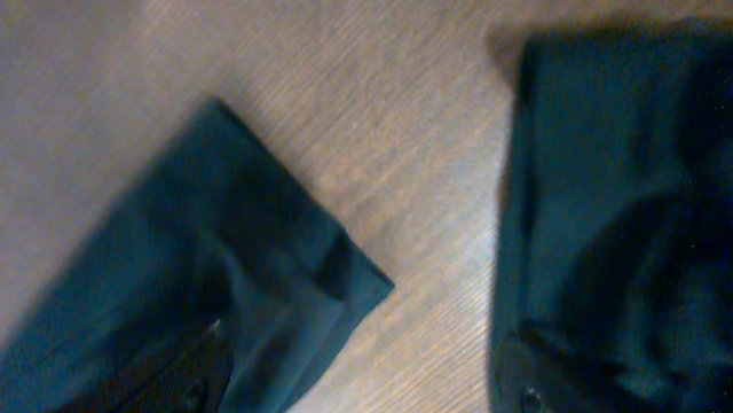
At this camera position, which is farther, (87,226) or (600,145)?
(87,226)

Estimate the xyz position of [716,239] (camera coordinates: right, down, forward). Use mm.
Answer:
(138, 13, 143)

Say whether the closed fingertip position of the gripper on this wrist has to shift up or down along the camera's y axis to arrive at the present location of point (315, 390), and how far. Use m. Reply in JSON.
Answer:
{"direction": "down", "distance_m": 0.061}

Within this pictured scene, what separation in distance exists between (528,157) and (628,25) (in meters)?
0.071

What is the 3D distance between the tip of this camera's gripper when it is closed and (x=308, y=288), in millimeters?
92

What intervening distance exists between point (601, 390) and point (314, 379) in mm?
157

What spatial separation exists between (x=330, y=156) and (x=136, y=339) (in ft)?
0.465

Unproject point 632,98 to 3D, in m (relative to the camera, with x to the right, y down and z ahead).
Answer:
(0.114, -0.045, 0.155)

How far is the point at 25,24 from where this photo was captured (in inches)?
7.13

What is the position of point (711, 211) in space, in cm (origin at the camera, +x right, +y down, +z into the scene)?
(14.0, 0.3, 14.8)

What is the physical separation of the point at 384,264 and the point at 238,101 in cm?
10.5

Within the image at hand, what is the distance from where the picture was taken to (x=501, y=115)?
0.560 ft

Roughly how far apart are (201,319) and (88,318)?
0.063 m

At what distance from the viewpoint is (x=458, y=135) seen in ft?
0.568

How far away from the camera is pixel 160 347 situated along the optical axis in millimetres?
194

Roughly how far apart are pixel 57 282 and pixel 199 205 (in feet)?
0.300

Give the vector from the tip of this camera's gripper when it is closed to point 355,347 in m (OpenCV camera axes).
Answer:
(-0.004, 0.037, 0.093)

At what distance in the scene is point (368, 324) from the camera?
18.6 cm

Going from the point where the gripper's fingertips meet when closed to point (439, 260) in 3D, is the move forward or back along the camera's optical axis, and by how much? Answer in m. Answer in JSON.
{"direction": "forward", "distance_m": 0.085}

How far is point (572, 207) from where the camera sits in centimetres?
16.6

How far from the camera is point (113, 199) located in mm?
188

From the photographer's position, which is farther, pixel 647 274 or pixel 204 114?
pixel 204 114

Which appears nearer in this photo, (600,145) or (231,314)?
(600,145)

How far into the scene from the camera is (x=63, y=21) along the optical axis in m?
0.180

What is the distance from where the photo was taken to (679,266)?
0.146 meters
